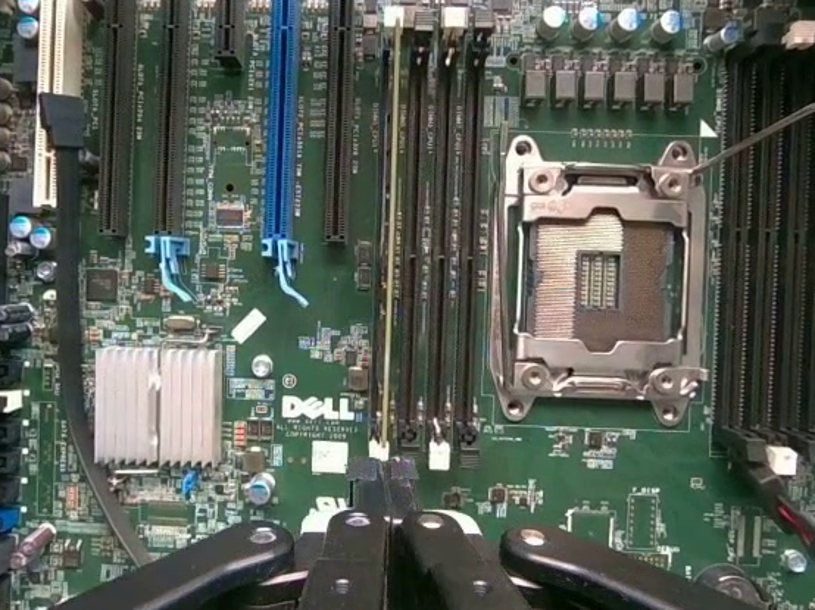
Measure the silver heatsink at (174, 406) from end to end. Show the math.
Real size ≈ 4.5 cm
Endpoints: (94, 406), (221, 406)
Size in the image = 221 − 94 = 127 px
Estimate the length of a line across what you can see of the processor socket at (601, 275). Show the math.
Real size ≈ 8.3 cm
Endpoints: (597, 398), (605, 166)
Size in the image = √((605 − 597)² + (398 − 166)²) = 232 px
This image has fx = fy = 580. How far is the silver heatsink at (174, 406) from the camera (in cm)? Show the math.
Depth = focal length × real size ÷ size in the image = 580 × 4.5 ÷ 127 = 20.6 cm
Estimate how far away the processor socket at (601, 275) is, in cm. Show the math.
Depth = focal length × real size ÷ size in the image = 580 × 8.3 ÷ 232 = 20.8 cm
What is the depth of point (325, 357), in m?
0.213
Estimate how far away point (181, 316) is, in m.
0.213
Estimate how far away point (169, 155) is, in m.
0.204
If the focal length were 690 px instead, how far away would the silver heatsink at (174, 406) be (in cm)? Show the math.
Depth = focal length × real size ÷ size in the image = 690 × 4.5 ÷ 127 = 24.4 cm
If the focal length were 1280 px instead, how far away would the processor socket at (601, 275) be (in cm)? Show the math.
Depth = focal length × real size ÷ size in the image = 1280 × 8.3 ÷ 232 = 45.8 cm
